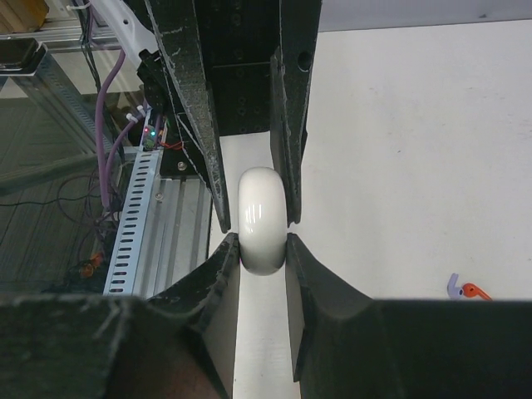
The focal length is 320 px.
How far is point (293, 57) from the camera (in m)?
0.158
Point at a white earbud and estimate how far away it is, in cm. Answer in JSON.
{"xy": [263, 230], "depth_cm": 12.7}
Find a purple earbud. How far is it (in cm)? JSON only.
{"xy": [455, 293], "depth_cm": 37.4}
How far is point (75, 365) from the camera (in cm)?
3.0
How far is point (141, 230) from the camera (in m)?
0.448
